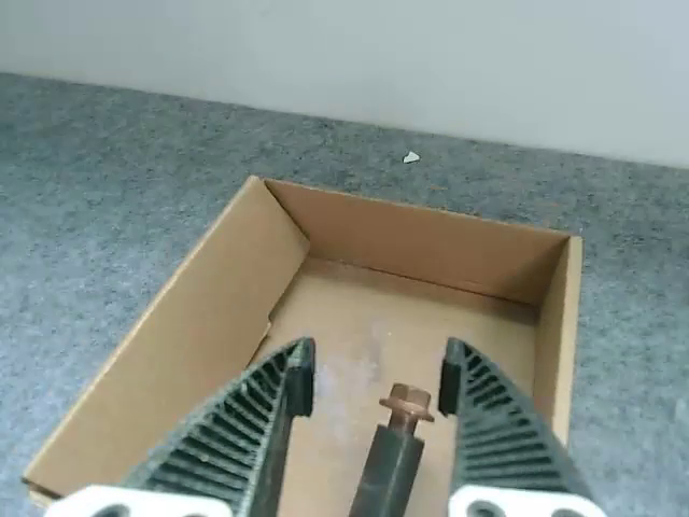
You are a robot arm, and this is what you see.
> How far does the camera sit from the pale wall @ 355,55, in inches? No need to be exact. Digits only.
13
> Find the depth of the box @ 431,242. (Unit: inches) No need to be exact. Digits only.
9
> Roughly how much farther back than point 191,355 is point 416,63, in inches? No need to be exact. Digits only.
4
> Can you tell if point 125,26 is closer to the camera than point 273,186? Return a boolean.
false
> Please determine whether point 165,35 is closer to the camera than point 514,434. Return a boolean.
false
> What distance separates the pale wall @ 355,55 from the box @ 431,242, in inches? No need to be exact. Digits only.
6
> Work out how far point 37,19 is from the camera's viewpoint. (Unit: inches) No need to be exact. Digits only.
16
